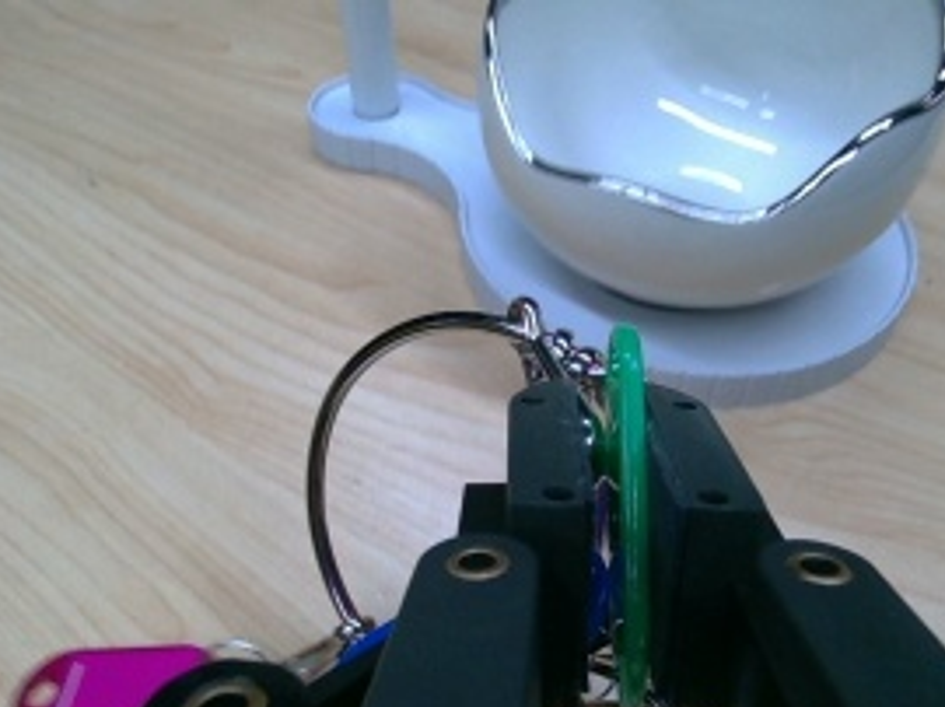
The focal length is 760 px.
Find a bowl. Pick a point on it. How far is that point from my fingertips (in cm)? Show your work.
Where the fingertips would meet: at (598, 464), depth ≈ 11.2 cm
Bowl: at (712, 131), depth ≈ 27.6 cm
Forward = object depth − fingertip depth = 27.6 − 11.2 = 16.4 cm
Right of the fingertips ≈ 5.5 cm
Down from the fingertips ≈ -11.1 cm
Distance = √(forward² + right² + down²) = √(16.4² + 5.5² + (-11.1)²) = 20.6 cm
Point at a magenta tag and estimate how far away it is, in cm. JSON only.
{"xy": [92, 687], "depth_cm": 17.9}
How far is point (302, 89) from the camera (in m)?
0.363
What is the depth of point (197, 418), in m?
0.235
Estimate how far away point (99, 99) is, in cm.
35.4
